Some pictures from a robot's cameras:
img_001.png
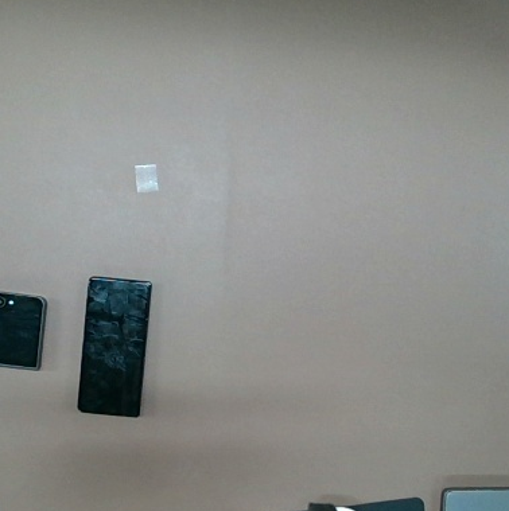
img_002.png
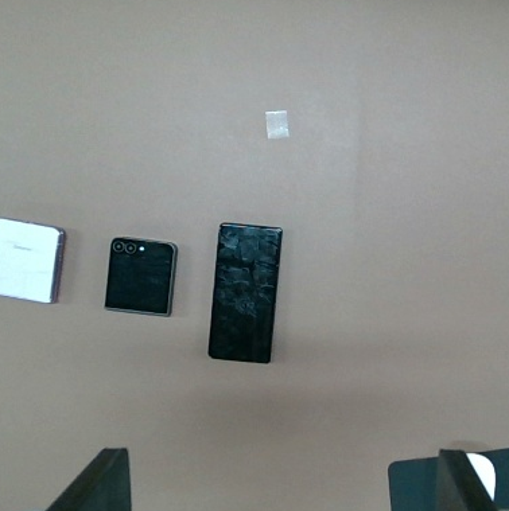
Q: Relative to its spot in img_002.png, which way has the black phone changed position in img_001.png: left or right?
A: Left.
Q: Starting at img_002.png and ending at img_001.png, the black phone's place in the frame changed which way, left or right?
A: Left.
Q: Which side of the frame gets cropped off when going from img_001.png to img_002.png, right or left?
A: Right.
